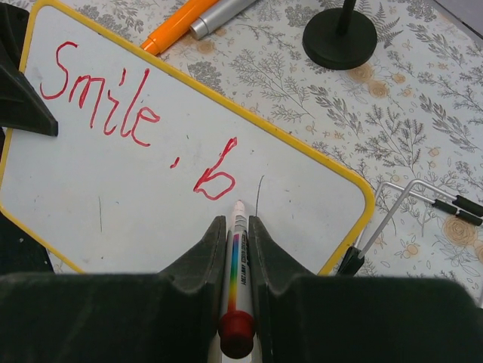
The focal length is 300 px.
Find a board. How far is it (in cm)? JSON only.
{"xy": [155, 155], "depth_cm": 22.5}
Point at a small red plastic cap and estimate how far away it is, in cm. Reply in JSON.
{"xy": [235, 328], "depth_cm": 7.6}
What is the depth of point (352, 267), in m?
0.337
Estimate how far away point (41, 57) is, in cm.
23.9
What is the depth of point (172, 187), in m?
0.225
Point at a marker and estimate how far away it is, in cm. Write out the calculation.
Position in the image: (175, 26)
Edge pixels: (172, 15), (186, 31)
Size in pixels = √((186 − 172)² + (31 − 15)²) = 21 px
Physical size ≈ 3.3 cm
Depth = focal length × physical size ÷ size in pixels = 300 × 3.3 ÷ 21 = 47.1 cm
